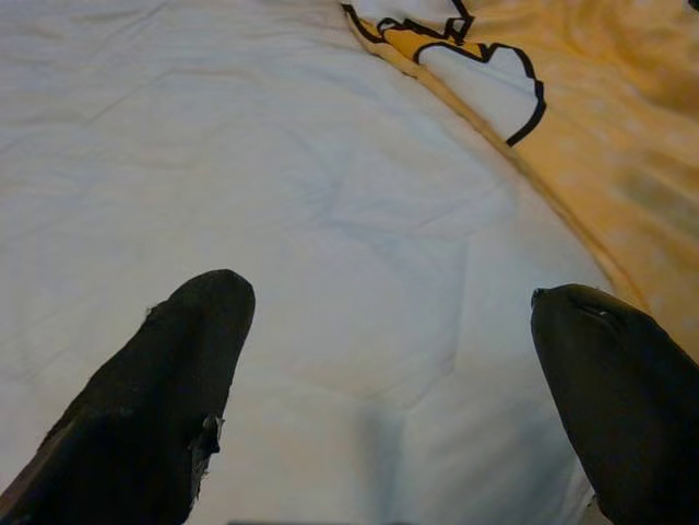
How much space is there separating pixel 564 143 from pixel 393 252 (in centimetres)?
13.8

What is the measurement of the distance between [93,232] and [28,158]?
0.154 metres

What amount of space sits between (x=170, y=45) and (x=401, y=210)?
0.365m

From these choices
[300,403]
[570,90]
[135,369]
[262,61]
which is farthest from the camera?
[262,61]

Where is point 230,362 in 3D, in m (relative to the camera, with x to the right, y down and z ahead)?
(-0.025, 0.019, 0.091)

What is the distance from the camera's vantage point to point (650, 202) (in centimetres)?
27.9

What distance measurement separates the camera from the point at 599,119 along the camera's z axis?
30.4 cm

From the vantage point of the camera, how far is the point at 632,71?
0.316m

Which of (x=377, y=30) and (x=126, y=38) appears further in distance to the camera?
(x=126, y=38)

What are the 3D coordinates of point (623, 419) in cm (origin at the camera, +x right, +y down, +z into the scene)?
(4.3, 2.4, 7.2)

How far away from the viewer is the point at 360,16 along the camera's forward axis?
1.364 ft

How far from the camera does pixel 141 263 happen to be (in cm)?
33.2

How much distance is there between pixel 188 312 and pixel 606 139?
0.310 meters

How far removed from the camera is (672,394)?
0.065 m

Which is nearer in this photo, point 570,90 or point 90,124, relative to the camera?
point 570,90

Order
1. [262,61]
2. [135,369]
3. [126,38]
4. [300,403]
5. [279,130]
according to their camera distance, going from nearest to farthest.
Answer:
[135,369] → [300,403] → [279,130] → [262,61] → [126,38]

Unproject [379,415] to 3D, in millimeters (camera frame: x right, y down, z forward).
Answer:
(14, 82, 252)

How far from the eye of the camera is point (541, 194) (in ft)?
0.976

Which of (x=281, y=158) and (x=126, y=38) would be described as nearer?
(x=281, y=158)

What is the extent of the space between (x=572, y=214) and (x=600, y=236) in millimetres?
21

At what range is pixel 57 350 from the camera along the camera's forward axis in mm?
305

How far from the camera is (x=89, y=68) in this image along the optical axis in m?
0.507

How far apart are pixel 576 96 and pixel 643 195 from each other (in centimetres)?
8.6
